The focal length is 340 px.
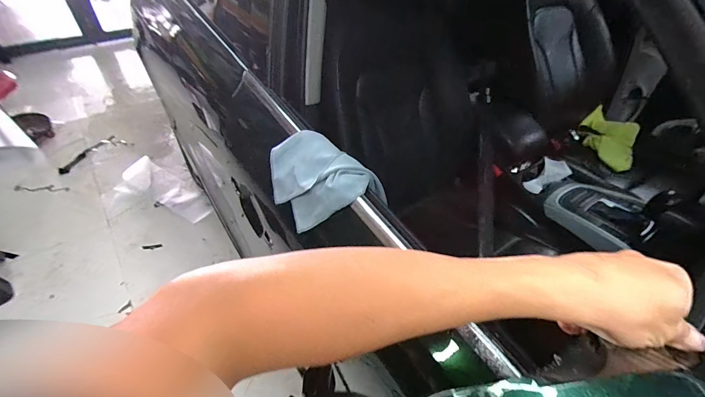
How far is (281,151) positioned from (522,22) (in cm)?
102.3

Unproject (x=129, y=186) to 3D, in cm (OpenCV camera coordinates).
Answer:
(-131.6, -7.2, 201.7)

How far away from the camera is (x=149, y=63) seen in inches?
51.64

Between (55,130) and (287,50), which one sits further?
(55,130)

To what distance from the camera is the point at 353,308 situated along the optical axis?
0.617ft

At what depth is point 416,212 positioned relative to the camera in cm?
123.4

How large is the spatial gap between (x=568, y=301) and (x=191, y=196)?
2118 millimetres

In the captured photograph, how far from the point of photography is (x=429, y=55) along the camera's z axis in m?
1.074

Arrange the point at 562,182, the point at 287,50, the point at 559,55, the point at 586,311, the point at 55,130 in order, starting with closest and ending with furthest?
the point at 586,311 → the point at 287,50 → the point at 562,182 → the point at 559,55 → the point at 55,130

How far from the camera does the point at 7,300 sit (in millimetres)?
1523

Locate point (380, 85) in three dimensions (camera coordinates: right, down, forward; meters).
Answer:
(0.084, -0.338, 1.023)

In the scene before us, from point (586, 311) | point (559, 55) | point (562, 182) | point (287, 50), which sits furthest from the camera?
point (559, 55)

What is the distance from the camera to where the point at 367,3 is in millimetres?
950

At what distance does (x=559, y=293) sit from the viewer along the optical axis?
7.55 inches

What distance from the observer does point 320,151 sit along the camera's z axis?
537 mm

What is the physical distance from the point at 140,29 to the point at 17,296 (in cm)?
132.1

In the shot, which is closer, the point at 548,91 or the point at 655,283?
the point at 655,283

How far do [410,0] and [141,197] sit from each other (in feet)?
5.498

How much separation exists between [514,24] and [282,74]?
895mm

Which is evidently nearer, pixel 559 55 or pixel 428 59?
pixel 428 59

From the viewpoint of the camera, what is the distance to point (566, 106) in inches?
56.20

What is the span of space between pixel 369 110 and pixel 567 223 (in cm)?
66.4

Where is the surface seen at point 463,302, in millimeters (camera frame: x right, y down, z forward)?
(63, 59, 196)
